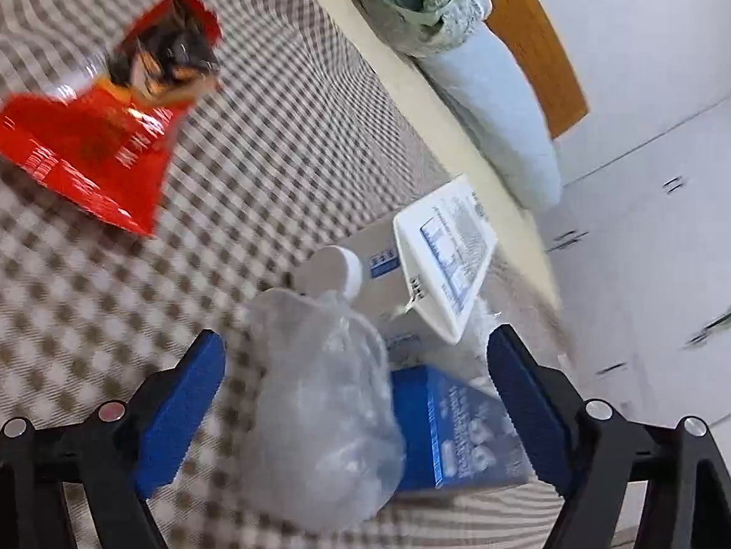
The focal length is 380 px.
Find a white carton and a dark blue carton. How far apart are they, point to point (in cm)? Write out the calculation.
White carton: pixel (447, 256), depth ≈ 20.2 cm
Dark blue carton: pixel (453, 430), depth ≈ 15.5 cm
Difference in the image plane ≈ 7.8 cm
Depth difference = 20.2 - 15.5 = 4.7 cm
Straight-line distance = √(difference in the image plane² + depth difference²) = √(7.8² + 4.7²) = 9.1 cm
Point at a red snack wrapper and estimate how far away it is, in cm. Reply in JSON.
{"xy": [106, 132], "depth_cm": 11.7}
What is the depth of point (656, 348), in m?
1.258
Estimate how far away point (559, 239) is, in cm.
203.5
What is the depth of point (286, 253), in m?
0.214
